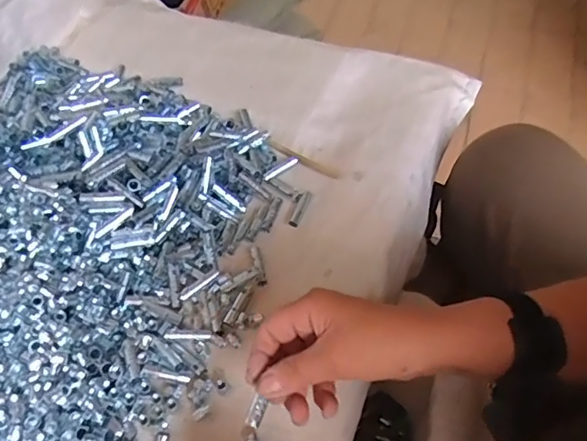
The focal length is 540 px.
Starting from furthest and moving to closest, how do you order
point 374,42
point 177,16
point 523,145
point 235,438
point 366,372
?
1. point 374,42
2. point 177,16
3. point 523,145
4. point 235,438
5. point 366,372

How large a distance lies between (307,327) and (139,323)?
18.5 centimetres

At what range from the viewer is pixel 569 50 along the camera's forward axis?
4.738 ft

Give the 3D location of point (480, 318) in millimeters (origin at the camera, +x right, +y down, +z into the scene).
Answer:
(133, 70, 381)

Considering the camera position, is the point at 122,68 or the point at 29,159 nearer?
the point at 29,159

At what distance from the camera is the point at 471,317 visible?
0.383m

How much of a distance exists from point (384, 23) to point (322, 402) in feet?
5.208

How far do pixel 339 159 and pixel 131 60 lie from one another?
0.310 meters

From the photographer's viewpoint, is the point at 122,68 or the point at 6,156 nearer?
the point at 6,156

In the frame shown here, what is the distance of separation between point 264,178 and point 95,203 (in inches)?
6.78

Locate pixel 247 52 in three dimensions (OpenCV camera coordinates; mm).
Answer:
(-59, -217, 692)

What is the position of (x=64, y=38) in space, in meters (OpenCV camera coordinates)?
(-0.314, -0.249, 0.736)

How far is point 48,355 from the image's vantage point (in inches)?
17.58

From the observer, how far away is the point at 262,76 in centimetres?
66.7

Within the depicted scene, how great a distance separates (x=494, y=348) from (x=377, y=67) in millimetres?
402

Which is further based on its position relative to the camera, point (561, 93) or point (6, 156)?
point (561, 93)

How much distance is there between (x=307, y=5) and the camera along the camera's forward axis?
1718 mm

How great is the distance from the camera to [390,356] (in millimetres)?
369

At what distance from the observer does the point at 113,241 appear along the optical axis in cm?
51.6

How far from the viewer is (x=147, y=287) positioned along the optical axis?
51.2 centimetres

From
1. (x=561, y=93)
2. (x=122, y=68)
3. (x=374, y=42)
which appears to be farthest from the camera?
(x=374, y=42)

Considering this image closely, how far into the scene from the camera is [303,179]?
0.570m

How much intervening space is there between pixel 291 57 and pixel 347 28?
47.18 inches
